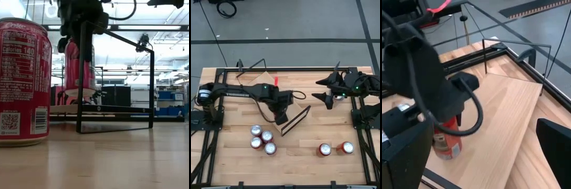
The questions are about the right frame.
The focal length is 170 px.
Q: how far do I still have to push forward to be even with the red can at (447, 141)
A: Close to 7.4 inches.
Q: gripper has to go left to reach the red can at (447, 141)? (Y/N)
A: Y
